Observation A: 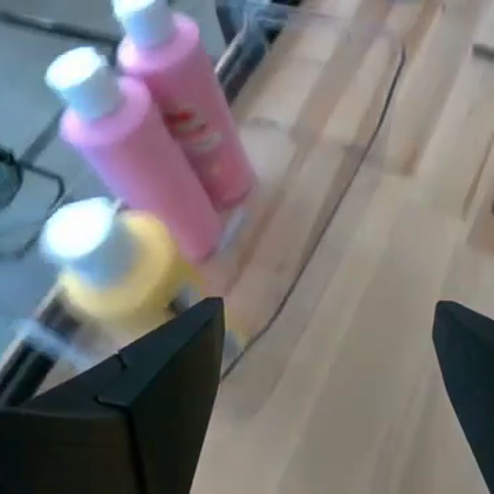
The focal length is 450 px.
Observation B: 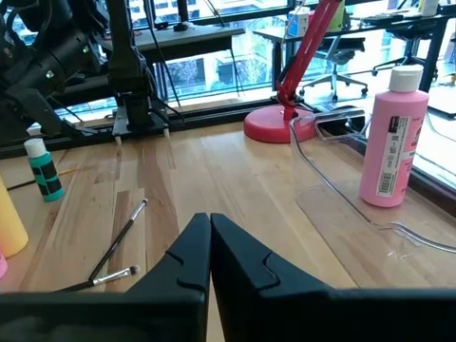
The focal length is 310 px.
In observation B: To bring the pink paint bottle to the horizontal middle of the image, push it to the left.
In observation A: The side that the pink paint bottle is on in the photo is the left.
